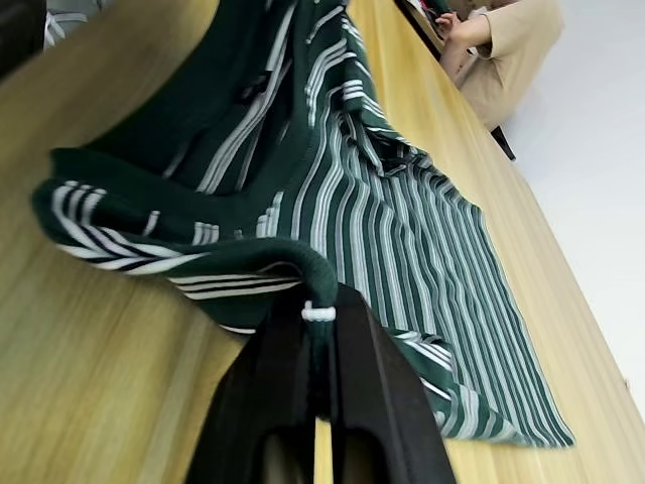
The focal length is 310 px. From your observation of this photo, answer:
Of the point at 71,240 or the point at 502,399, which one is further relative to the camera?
the point at 502,399

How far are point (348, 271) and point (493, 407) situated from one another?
0.578 feet

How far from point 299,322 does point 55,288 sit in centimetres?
9.9

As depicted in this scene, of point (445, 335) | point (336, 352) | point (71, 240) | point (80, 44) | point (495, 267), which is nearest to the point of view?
point (336, 352)

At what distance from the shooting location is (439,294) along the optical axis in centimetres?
27.5

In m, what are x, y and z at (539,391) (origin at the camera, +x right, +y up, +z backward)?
(0.232, -0.140, -0.324)

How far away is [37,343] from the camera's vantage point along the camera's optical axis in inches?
3.97

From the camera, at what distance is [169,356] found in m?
0.12

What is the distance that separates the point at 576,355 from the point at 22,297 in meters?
0.66

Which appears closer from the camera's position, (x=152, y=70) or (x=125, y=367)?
(x=125, y=367)

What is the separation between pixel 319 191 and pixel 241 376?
170 mm

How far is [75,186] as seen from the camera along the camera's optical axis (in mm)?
117

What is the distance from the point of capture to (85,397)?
0.10 metres

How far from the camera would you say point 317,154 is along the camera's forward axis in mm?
232

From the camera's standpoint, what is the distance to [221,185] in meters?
0.16

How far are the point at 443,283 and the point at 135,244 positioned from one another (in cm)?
25.8

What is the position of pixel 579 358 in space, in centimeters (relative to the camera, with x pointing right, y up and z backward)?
(41.8, -15.9, -49.2)

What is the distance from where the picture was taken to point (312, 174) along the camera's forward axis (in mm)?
217

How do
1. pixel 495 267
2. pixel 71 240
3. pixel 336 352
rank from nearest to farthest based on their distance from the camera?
pixel 336 352 < pixel 71 240 < pixel 495 267

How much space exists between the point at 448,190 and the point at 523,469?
0.31 m

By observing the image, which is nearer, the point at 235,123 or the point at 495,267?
the point at 235,123

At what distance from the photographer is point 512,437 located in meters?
0.26

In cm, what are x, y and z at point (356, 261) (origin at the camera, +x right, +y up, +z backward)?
(2.4, -0.1, -21.1)
